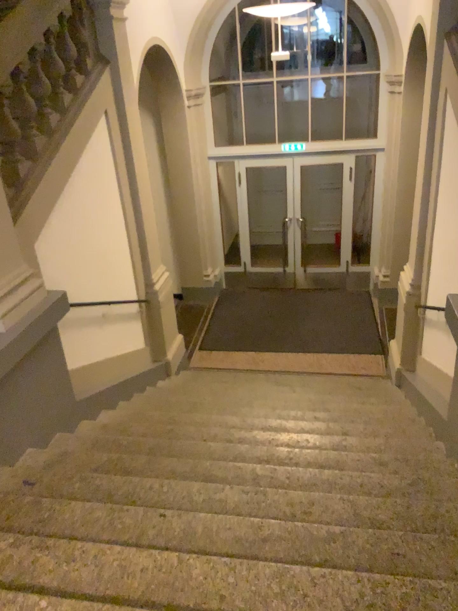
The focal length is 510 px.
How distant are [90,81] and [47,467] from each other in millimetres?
3296

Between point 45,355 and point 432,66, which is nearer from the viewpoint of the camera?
point 45,355

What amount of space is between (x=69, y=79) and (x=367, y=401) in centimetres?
384

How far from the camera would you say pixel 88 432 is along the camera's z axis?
12.2 feet

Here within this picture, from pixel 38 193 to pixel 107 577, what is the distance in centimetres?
267

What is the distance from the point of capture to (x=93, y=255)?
445cm

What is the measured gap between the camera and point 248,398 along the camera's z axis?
4.79m

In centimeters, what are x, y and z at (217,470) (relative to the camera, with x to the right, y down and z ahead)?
(-6, 100, 297)

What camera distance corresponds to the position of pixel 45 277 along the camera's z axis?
3.69 m

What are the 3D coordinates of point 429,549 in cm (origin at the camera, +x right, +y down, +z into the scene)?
(81, 101, 205)

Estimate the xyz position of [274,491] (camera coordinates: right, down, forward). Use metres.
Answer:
(0.24, 1.00, 2.65)

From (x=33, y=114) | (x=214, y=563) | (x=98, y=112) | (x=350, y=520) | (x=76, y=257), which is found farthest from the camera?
(x=98, y=112)

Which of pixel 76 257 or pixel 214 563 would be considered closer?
pixel 214 563

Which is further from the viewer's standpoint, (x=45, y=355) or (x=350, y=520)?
(x=45, y=355)

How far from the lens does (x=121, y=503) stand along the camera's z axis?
2.48 metres

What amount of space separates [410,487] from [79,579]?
1.73 metres

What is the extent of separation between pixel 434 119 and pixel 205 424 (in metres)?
3.25

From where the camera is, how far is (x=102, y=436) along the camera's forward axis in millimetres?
3592

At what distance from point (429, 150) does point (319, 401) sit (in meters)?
2.47

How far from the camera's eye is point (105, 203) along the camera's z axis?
15.3 ft

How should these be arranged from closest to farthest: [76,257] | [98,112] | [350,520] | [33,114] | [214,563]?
[214,563], [350,520], [33,114], [76,257], [98,112]

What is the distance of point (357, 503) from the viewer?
2496mm

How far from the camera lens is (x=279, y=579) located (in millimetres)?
1838
